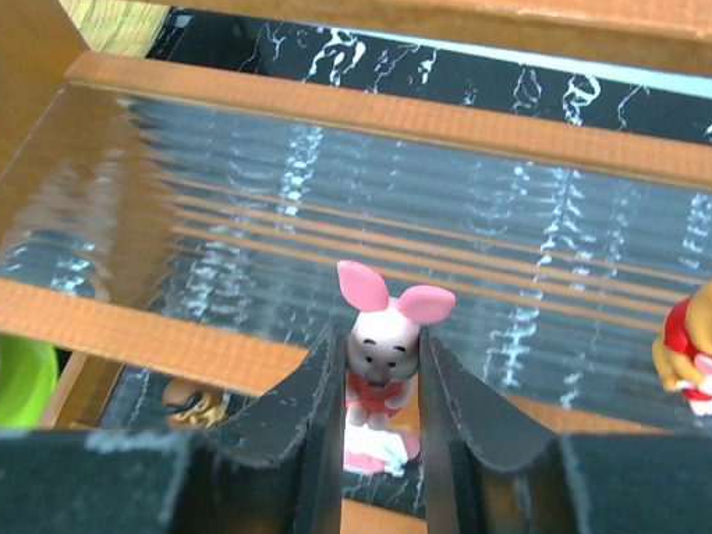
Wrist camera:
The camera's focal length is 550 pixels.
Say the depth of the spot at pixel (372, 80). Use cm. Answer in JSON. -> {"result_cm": 47.1}
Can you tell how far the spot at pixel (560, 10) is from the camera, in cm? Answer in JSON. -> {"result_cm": 7.9}
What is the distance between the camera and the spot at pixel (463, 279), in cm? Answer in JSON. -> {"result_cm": 21.6}
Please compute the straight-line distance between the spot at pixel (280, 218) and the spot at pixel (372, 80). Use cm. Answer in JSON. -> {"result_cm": 27.5}
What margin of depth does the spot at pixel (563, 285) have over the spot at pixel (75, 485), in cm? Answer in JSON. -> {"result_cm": 17.3}
